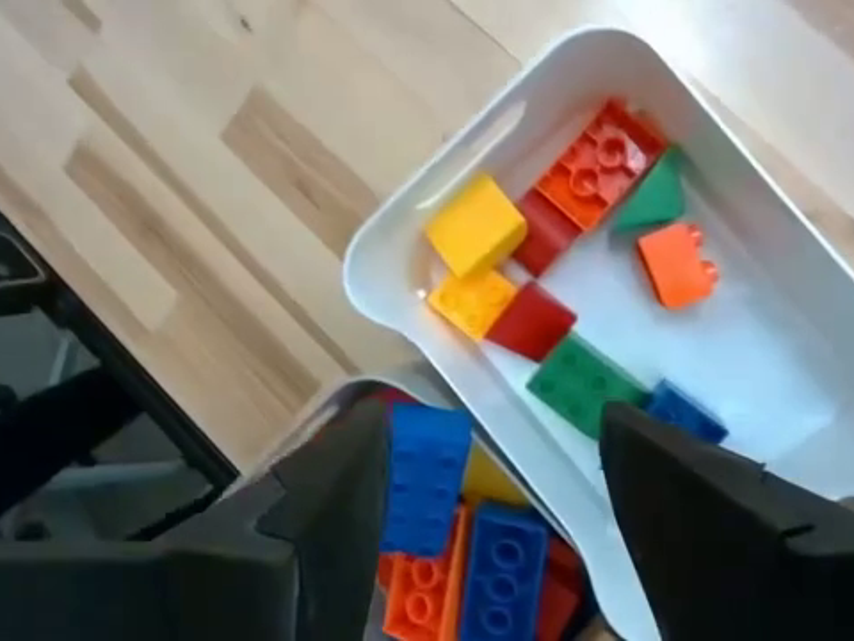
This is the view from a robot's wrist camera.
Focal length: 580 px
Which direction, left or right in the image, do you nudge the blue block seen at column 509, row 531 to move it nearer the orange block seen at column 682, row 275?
right

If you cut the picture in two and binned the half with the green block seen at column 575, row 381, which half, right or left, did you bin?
right

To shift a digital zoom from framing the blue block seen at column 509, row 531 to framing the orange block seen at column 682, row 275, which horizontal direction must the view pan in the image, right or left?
right

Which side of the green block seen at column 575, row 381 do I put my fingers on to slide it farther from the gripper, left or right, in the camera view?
left

